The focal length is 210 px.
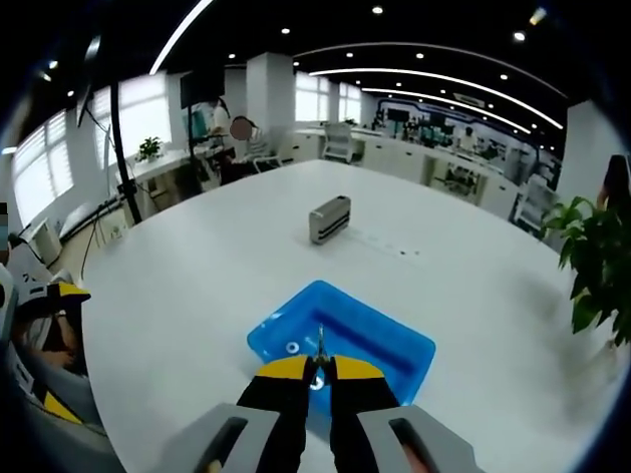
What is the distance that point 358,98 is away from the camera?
5676mm

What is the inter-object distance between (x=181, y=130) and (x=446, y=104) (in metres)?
6.328

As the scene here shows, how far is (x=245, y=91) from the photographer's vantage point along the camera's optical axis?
360.2 centimetres

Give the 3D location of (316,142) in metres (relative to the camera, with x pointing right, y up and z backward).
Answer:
(0.011, 1.379, -2.910)

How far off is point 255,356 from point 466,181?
4.556 meters

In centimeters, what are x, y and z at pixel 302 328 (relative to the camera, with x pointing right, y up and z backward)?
(-1.7, -11.7, -25.4)

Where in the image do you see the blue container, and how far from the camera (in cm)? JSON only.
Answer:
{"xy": [375, 333], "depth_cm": 22.4}

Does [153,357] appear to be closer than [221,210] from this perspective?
Yes

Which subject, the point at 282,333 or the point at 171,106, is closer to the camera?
the point at 282,333

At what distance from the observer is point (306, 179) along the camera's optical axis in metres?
0.785

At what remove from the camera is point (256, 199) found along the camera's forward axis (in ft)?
2.016

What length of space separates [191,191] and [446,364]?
8.743ft

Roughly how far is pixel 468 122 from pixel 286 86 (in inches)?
171.84

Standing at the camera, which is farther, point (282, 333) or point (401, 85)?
point (401, 85)

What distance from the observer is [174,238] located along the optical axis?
44.0cm

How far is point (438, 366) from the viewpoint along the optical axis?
0.200 meters

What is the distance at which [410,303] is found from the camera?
0.965 feet

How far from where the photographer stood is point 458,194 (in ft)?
10.843

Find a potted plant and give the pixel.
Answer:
[593, 264]
